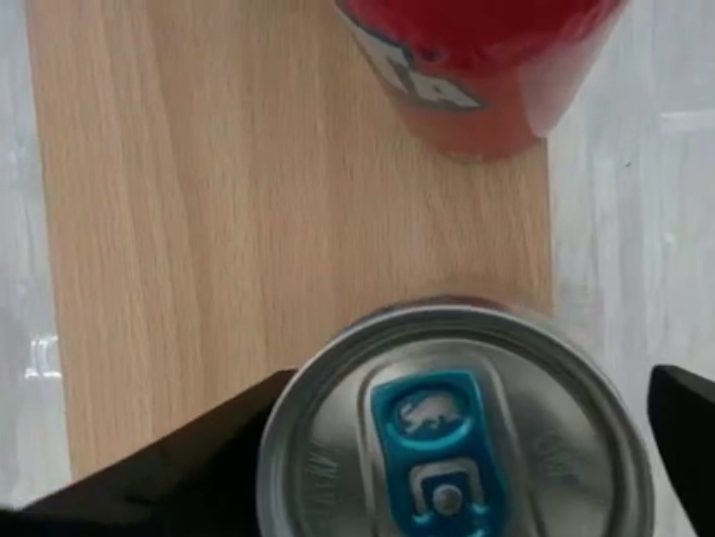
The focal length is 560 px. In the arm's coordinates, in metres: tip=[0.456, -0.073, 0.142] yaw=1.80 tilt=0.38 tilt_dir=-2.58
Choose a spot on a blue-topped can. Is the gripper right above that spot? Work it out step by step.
Blue-topped can: pixel (456, 496)
Going straight down, the gripper lands at: (478, 402)
Gap right in the image ≈ -0.001 m
Gap up in the image ≈ -0.006 m
Image right, in the arm's axes = (cos(yaw), sin(yaw)) = (cos(1.80), sin(1.80)) = (-0.227, 0.974)
Image up, in the arm's axes = (-sin(yaw), cos(yaw)) = (-0.974, -0.227)
Move = gap right · image right + gap up · image up = -0.001 · (-0.227, 0.974) + (-0.006) · (-0.974, -0.227) = (0.006, 0.000) m
New position = tip + move = (0.456, -0.073) + (0.006, 0.000) = (0.462, -0.073) m
Distance to move = √(0.006² + 0.000²) = 0.006 m
Lined up (within 0.02 m)? 0.006 < 0.02, so yes
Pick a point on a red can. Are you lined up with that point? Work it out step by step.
Red can: pixel (480, 60)
Going straight down, the gripper lands at: (478, 402)
Gap right in the image ≈ 0.001 m
Gap up in the image ≈ 0.060 m
Image right, in the arm's axes = (cos(yaw), sin(yaw)) = (cos(1.80), sin(1.80)) = (-0.227, 0.974)
Image up, in the arm's axes = (-sin(yaw), cos(yaw)) = (-0.974, -0.227)
Move = gap right · image right + gap up · image up = 0.001 · (-0.227, 0.974) + 0.060 · (-0.974, -0.227) = (-0.059, -0.013) m
New position = tip + move = (0.456, -0.073) + (-0.059, -0.013) = (0.397, -0.086) m
Distance to move = √((-0.059)² + (-0.013)²) = 0.060 m
Lined up (within 0.02 m)? 0.060 ≥ 0.02, so no
